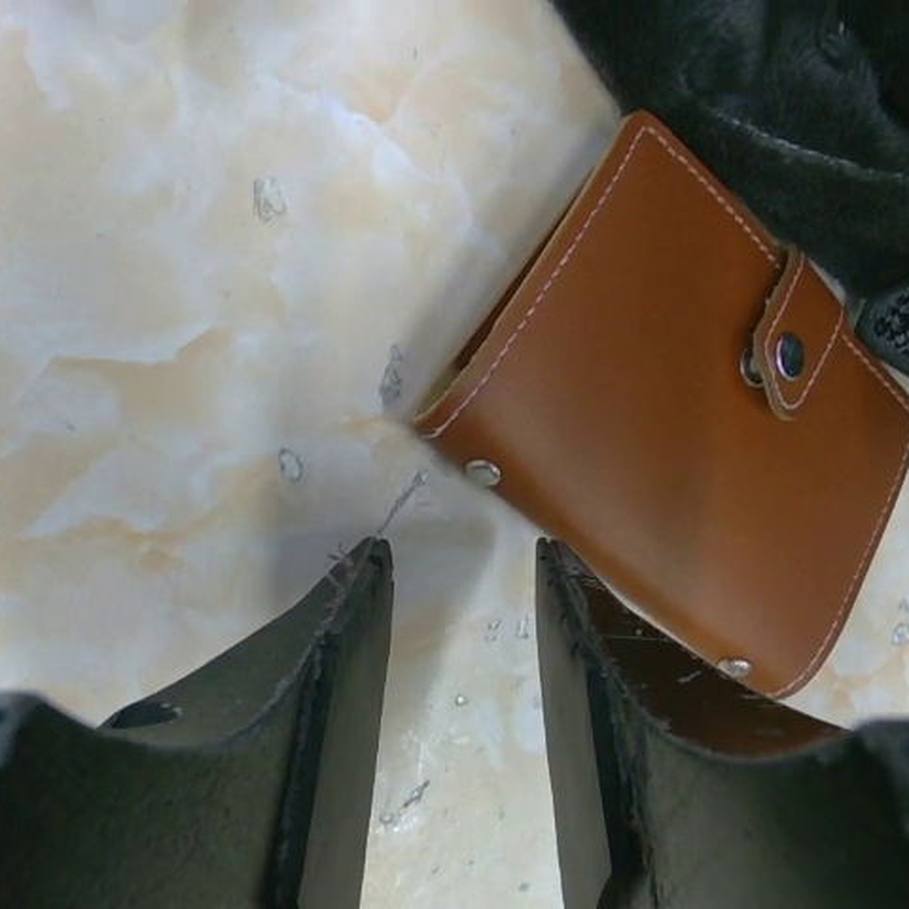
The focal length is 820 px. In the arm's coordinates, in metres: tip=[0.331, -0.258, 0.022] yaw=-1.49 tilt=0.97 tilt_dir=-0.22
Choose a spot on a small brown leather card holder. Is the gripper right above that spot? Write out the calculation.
Small brown leather card holder: pixel (665, 402)
Spot straight below the gripper: (436, 556)
Gap right in the image ≈ 0.041 m
Gap up in the image ≈ 0.030 m
Image right, in the arm's axes = (cos(yaw), sin(yaw)) = (cos(-1.49), sin(-1.49)) = (0.081, -0.997)
Image up, in the arm's axes = (-sin(yaw), cos(yaw)) = (0.997, 0.081)
Move = gap right × image right + gap up × image up = 0.041 × (0.081, -0.997) + 0.030 × (0.997, 0.081) = (0.033, -0.038) m
Target = tip + move = (0.331, -0.258) + (0.033, -0.038) = (0.364, -0.296) m
Length of the move = √(0.033² + (-0.038)²) = 0.050 m
Lined up (within 0.02 m)? 0.050 ≥ 0.02, so no
